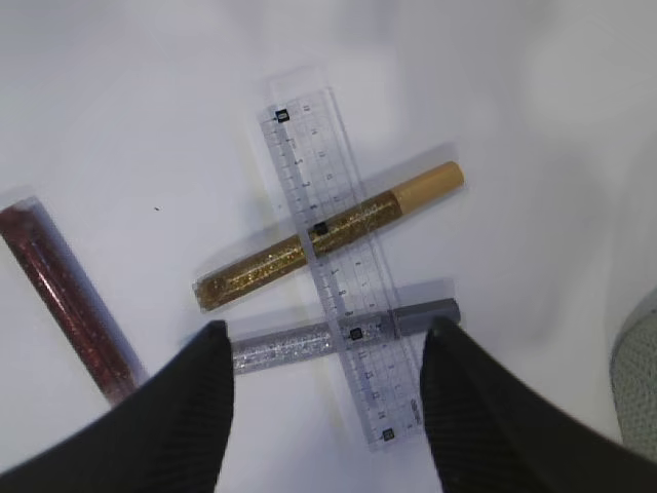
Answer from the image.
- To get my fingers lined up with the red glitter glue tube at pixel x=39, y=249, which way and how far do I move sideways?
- Left by 11.6 cm
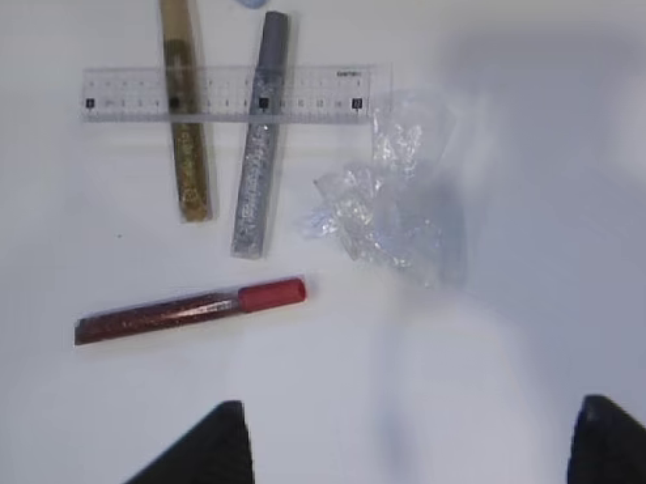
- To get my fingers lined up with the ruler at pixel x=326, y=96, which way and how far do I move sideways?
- Left by 3.9 cm
